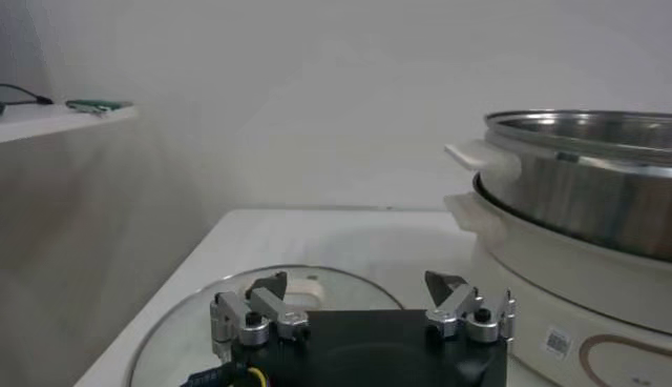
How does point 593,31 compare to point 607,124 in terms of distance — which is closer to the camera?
point 607,124

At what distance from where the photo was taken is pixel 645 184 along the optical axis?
0.710 ft

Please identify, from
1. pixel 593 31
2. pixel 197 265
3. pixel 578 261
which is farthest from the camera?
pixel 593 31

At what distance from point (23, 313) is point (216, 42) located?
0.826 m

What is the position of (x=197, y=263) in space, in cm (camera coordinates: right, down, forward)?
(-20.8, 9.8, 50.6)

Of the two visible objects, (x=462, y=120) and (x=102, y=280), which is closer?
(x=462, y=120)

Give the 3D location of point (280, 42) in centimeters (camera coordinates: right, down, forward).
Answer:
(-10.3, -27.2, 60.8)

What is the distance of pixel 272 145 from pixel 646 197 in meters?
0.568

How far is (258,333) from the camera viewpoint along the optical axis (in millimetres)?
157

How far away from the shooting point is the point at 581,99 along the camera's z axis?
2.012 ft

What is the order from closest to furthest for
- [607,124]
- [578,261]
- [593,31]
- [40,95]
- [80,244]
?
[578,261]
[607,124]
[593,31]
[40,95]
[80,244]

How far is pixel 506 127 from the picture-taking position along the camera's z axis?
304mm

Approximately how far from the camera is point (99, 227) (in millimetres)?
752

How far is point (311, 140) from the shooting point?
665 millimetres

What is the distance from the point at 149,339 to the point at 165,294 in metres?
0.084

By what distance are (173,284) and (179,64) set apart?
1.326ft

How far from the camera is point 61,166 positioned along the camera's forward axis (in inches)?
27.88

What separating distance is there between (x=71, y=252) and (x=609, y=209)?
0.970 m

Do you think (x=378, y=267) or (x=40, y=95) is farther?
(x=40, y=95)

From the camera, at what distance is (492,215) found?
0.323 m

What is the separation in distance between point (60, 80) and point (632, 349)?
906 mm

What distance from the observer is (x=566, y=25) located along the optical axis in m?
0.574

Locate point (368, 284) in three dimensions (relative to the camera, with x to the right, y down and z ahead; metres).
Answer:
(0.037, 0.113, 0.447)
